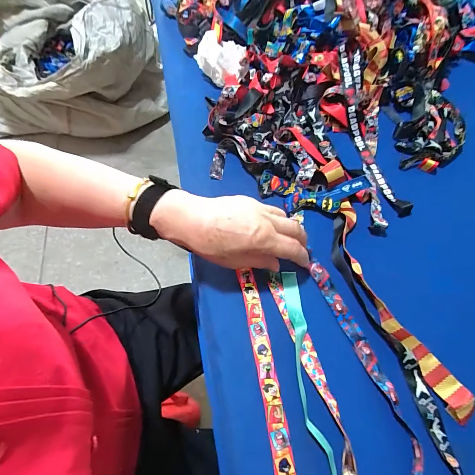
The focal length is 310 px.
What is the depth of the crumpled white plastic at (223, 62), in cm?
52.5
